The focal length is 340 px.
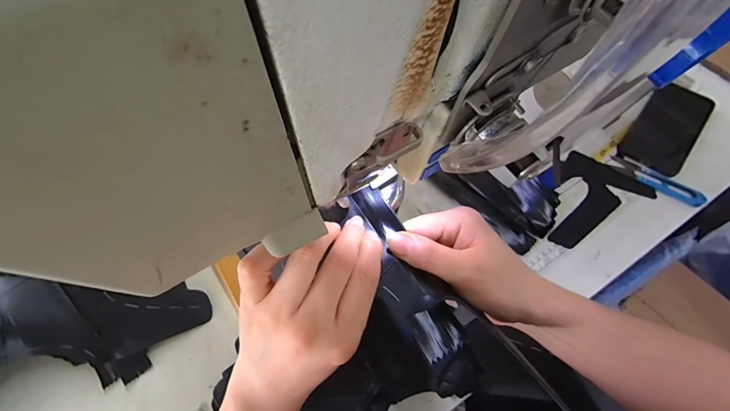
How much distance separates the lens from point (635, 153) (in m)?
0.465

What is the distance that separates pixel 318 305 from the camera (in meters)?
0.194

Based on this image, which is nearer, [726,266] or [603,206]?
[603,206]

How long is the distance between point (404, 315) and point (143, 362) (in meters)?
0.341

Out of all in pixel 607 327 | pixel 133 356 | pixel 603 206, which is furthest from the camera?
pixel 603 206

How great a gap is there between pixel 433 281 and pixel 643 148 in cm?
41.2

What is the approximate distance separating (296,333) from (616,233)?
1.373 ft

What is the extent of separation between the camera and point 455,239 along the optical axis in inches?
9.43

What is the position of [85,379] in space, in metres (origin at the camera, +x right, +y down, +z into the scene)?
(-0.310, 0.192, 0.382)

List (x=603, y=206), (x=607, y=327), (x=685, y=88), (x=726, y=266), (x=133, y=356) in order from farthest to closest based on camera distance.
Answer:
(x=726, y=266) > (x=685, y=88) > (x=603, y=206) > (x=133, y=356) > (x=607, y=327)

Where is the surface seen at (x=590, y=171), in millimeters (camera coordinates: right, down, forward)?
(304, -45, 464)

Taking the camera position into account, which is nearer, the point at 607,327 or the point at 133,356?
the point at 607,327

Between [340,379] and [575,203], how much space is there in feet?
1.184

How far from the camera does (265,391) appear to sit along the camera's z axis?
222mm

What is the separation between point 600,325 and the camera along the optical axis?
256 millimetres

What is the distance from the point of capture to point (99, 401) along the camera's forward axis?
0.376 metres

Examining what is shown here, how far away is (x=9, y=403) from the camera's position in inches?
15.00

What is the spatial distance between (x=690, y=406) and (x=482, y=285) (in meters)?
0.204

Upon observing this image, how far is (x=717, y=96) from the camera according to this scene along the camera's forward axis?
49.3cm

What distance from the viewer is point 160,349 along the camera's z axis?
15.69 inches

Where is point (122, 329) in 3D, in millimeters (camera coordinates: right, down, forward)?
(-272, 139, 387)

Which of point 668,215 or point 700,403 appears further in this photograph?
point 668,215

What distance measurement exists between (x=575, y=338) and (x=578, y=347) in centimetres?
1.2
